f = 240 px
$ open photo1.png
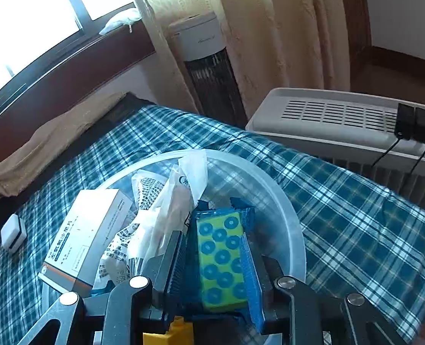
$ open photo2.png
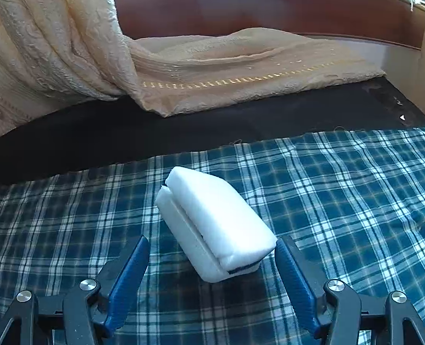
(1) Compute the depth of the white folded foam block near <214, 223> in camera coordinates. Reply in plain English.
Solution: The depth is 9.8 centimeters.
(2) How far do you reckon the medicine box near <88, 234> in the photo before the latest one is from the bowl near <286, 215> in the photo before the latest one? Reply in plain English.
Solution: Straight line: 15.0 centimeters.
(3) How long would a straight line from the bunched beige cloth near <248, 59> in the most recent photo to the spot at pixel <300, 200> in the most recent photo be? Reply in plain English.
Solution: roughly 17.2 centimeters
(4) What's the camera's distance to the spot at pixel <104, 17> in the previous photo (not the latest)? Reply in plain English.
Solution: 52.9 centimeters, roughly.
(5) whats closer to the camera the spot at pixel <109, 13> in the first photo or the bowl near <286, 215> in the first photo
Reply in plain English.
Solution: Looks like the bowl near <286, 215> in the first photo.
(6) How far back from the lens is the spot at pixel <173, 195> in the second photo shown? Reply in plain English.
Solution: Somewhere near 11.8 centimeters.
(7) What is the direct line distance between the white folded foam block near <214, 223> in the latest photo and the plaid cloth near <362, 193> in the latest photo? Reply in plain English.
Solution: 13.2 centimeters
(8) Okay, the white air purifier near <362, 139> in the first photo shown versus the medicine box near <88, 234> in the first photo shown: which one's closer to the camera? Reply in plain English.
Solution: the medicine box
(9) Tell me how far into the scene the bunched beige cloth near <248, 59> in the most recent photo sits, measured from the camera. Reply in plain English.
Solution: I'd estimate 24.4 centimeters.
